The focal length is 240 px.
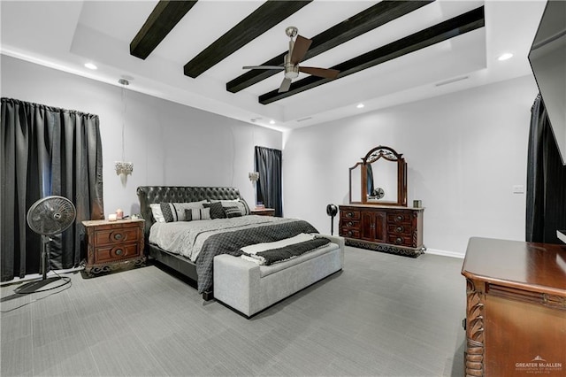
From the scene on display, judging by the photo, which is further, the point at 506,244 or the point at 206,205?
the point at 206,205

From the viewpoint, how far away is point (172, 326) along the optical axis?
85.8 inches

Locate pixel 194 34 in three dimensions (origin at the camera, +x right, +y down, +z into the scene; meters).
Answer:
(-1.20, -2.08, 3.26)

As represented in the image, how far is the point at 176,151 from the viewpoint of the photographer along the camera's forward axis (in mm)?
4832

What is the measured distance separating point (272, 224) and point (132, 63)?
318cm

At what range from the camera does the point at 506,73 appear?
3.62 meters

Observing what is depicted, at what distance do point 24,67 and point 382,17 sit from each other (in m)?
4.65

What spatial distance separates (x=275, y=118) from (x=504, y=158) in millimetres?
4481

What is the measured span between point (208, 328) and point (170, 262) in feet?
5.19

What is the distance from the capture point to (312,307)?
2529mm

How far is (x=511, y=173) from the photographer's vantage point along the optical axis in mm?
3859

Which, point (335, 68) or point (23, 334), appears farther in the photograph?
point (335, 68)

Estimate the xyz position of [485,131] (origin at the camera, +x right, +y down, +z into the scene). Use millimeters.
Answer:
(3404, -957, 4059)

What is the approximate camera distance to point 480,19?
110 inches

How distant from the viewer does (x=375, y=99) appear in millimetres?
4645

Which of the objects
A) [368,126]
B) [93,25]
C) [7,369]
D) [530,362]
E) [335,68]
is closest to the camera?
[530,362]

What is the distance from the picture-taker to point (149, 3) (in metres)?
2.69

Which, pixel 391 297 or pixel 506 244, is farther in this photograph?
pixel 391 297

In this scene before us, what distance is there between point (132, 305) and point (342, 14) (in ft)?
13.3

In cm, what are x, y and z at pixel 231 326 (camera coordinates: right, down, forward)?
(-47, 125, 219)

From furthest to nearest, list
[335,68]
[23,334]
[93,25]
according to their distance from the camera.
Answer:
[335,68], [93,25], [23,334]

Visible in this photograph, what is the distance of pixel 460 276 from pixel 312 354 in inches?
108

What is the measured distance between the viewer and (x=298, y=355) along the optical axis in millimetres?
1816
